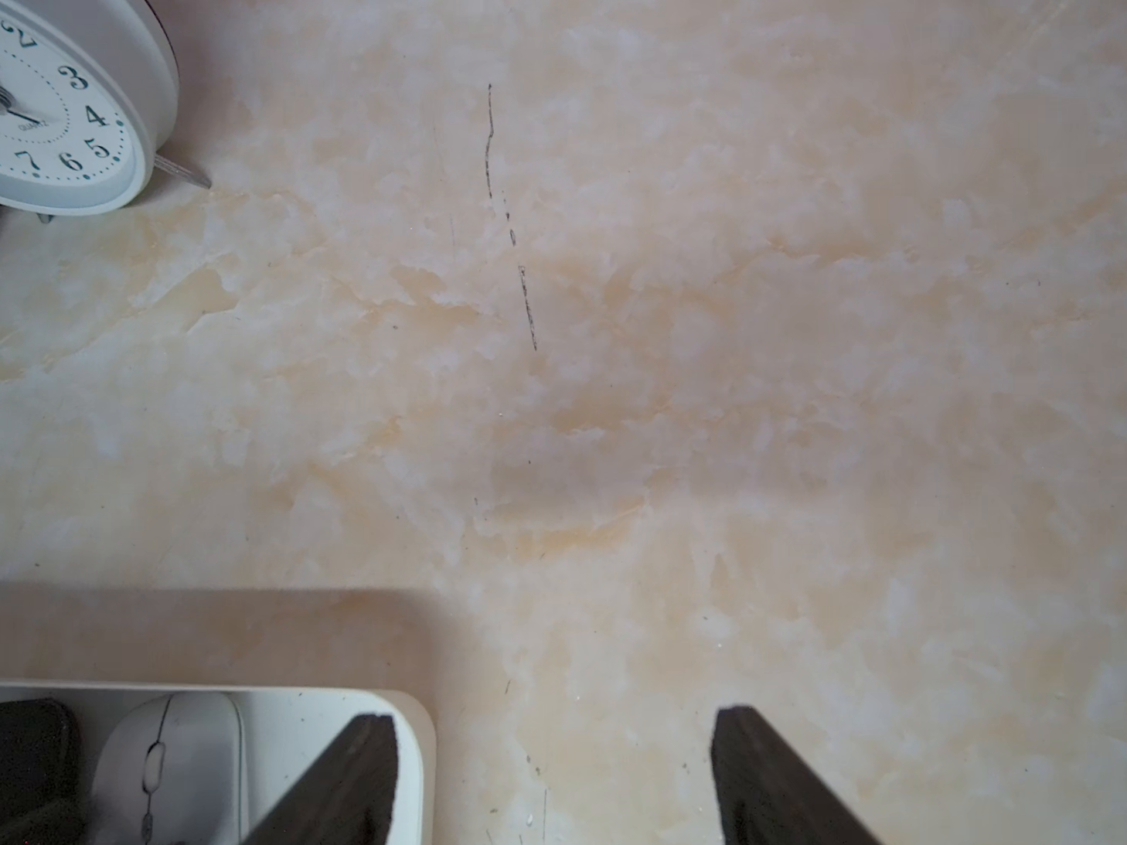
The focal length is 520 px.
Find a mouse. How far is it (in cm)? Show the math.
Location: (168, 790)
Edge pixels: (89, 801), (246, 792)
Size in the image = √((246 − 89)² + (801 − 792)²) = 157 px
Actual size ≈ 5.8 cm
Distance = focal length × actual size ÷ size in the image = 520 × 5.8 ÷ 157 = 19.2 cm
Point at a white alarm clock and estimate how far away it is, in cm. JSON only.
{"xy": [19, 98], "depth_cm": 22.0}
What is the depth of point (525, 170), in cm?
27.4
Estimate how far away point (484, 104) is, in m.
0.284
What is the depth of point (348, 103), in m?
0.288
